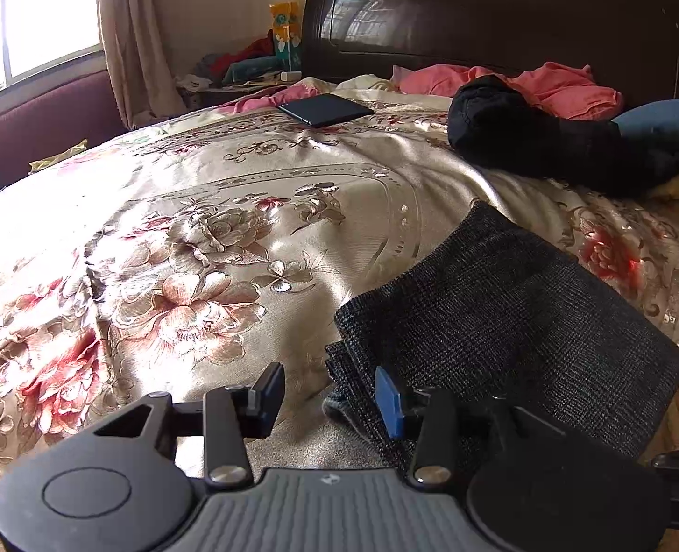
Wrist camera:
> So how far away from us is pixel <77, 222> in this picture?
Depth: 15.5 inches.
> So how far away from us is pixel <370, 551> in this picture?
Depth: 1.6 inches.
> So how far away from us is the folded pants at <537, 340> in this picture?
Depth: 7.4 inches.
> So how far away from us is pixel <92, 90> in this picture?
Depth: 52.7 inches.
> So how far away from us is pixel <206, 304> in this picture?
Depth: 10.4 inches.
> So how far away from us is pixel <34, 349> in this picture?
Depth: 8.4 inches.
